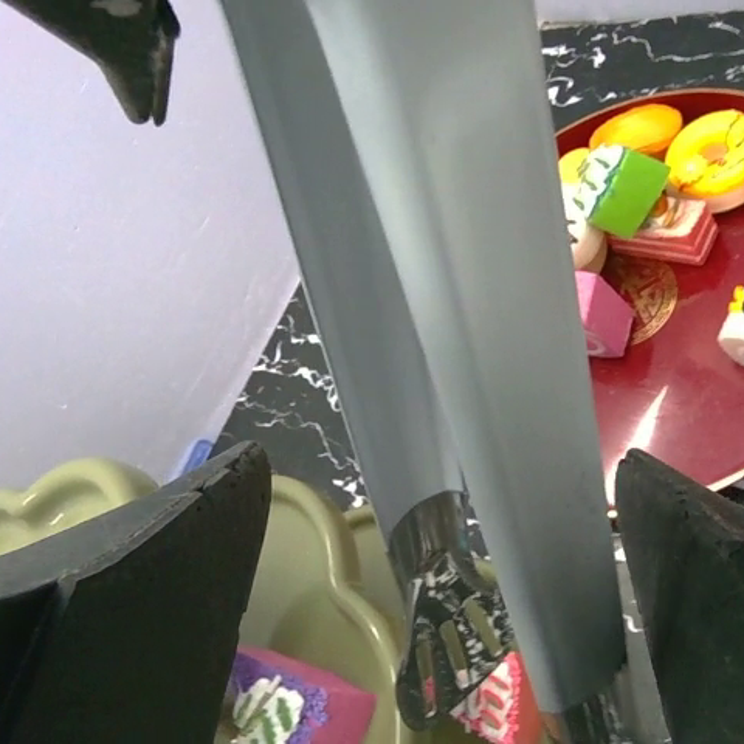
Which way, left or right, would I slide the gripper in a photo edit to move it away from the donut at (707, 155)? left
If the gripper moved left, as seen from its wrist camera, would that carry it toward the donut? no
